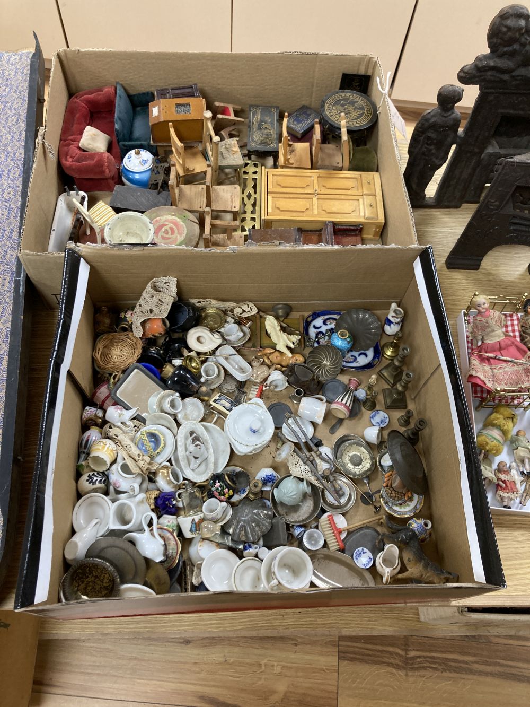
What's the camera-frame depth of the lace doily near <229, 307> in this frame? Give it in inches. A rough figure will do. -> around 30 inches
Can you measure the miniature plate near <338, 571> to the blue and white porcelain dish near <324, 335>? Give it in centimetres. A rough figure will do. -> around 25 centimetres
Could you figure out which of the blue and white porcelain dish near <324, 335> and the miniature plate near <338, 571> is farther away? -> the blue and white porcelain dish
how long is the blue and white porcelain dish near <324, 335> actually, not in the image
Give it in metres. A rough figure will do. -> around 0.09 metres
